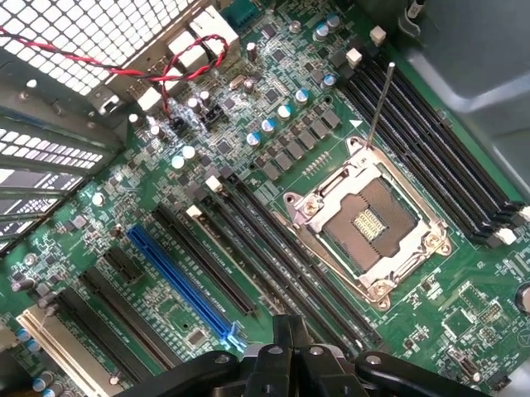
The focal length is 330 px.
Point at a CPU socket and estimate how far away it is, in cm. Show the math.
Position in the image: (376, 229)
Endpoints: (326, 179), (411, 273)
Span in pixels = √((411 − 326)² + (273 − 179)²) = 127 px
Actual span ≈ 8.4 cm
Distance = focal length × actual span ÷ span in pixels = 330 × 8.4 ÷ 127 = 21.8 cm
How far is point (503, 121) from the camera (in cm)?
19.1
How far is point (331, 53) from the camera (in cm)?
21.5
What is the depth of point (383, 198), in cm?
21.5
